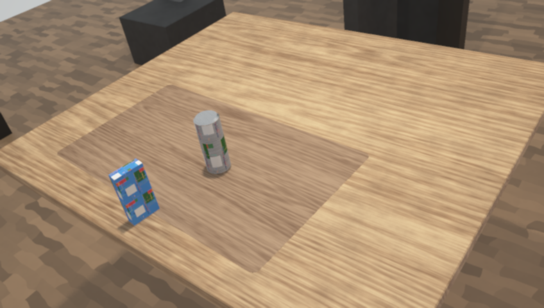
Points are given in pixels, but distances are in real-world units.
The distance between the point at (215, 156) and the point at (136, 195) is 18.0 cm.
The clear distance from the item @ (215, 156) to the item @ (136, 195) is 13.2 cm.
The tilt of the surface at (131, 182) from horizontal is 90 deg.
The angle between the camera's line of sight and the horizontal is 37 deg.
